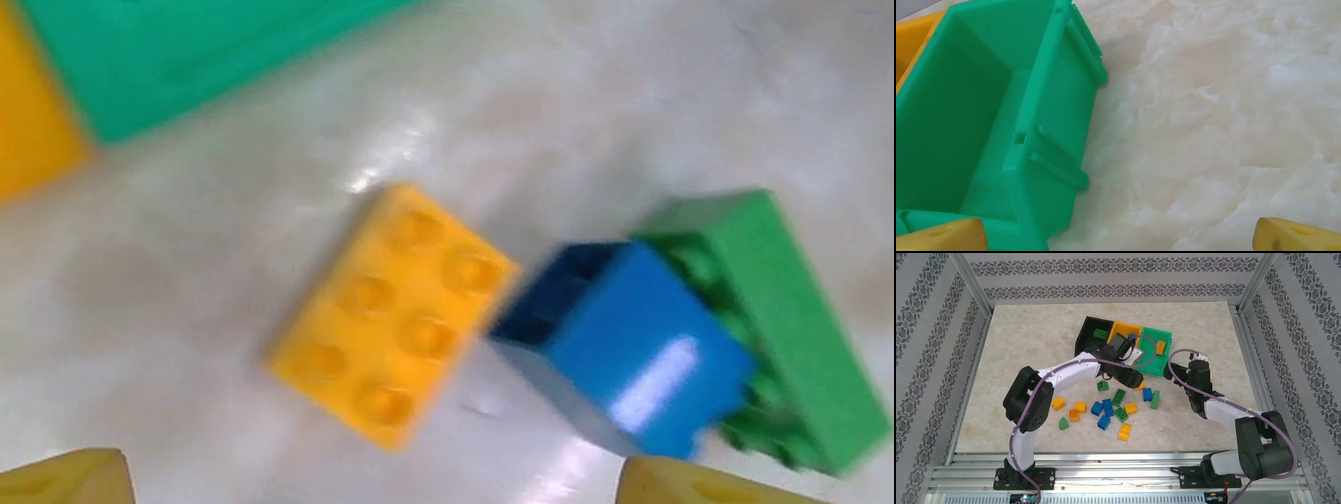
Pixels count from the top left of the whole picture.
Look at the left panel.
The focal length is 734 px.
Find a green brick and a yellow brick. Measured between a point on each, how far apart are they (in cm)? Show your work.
Green brick: at (781, 327), depth ≈ 15.6 cm
Yellow brick: at (391, 313), depth ≈ 14.9 cm
Difference in the image plane ≈ 8.4 cm
Depth difference = 15.6 - 14.9 = 0.7 cm
Straight-line distance = sqrt(difference in the image plane^2 + depth difference^2) = sqrt(8.4^2 + 0.7^2) = 8.4 cm
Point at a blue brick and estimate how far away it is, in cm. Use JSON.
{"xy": [633, 346], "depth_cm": 14.8}
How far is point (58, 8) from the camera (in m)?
0.106
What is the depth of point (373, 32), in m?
0.172
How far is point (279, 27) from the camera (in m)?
0.132
